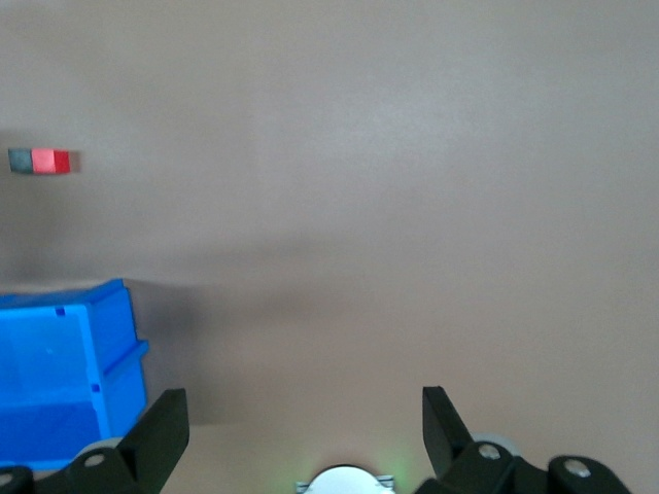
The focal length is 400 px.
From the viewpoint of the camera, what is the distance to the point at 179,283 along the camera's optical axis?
69.0 centimetres

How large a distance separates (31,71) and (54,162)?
0.491 feet

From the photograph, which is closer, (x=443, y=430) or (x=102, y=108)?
(x=443, y=430)

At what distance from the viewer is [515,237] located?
664 millimetres

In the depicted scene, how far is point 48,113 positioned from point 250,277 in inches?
16.54

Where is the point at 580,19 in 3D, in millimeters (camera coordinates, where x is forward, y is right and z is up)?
(599, 377, 349)

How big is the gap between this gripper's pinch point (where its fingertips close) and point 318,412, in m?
0.616

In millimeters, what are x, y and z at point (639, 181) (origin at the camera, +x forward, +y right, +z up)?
(643, 501, 109)

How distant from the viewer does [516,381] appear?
71.2 cm

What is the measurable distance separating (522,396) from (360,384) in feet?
0.965

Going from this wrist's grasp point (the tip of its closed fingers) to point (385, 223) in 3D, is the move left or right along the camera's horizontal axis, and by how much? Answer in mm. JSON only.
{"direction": "right", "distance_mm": 100}

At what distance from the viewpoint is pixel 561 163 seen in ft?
2.099

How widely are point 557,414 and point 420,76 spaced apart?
64.3 centimetres

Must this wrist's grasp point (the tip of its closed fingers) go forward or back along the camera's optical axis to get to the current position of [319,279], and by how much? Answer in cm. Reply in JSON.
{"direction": "forward", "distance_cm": 52.0}

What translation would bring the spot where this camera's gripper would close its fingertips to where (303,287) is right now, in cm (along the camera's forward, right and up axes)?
(52.3, -3.9, -0.7)

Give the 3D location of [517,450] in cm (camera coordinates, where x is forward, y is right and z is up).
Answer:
(73.8, 34.6, -37.7)

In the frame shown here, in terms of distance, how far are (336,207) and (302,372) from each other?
302mm

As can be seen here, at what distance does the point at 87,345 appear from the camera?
55.6 cm

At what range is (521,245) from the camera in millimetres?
666

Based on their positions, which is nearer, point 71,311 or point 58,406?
point 71,311

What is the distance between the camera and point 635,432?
2.383ft

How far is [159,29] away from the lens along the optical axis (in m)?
0.613

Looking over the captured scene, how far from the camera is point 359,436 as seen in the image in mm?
739

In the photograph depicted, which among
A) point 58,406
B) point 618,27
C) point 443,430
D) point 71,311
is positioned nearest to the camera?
point 443,430

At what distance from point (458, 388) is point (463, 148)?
0.421 m

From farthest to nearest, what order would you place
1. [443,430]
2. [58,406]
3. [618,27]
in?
1. [58,406]
2. [618,27]
3. [443,430]
